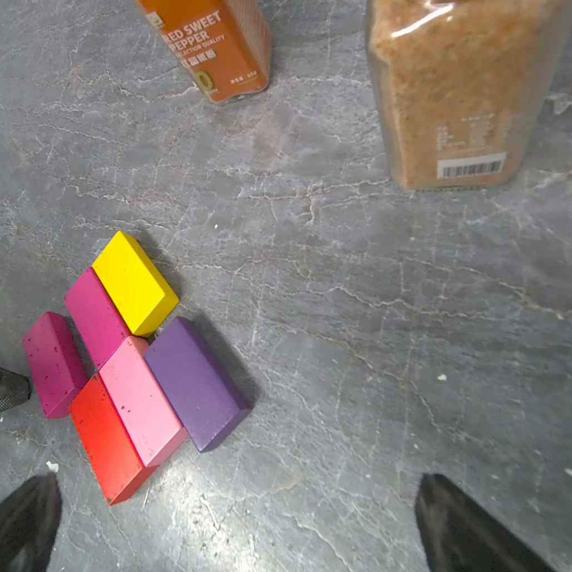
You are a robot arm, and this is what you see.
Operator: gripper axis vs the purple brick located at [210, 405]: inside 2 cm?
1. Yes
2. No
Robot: 2
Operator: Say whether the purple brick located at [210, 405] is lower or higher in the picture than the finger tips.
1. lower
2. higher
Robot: 2
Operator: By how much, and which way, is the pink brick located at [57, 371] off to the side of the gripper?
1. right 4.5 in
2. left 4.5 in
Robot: 2
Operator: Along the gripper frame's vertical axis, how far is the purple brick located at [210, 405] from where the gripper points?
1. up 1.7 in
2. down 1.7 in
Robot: 2
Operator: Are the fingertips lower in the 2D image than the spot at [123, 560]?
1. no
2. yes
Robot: 1
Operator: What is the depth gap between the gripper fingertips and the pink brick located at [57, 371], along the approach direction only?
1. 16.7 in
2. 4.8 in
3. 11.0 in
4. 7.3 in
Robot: 2
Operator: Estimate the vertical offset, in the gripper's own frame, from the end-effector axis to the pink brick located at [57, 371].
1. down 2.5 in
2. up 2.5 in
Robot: 1
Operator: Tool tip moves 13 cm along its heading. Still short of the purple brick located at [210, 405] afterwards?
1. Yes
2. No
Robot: 2
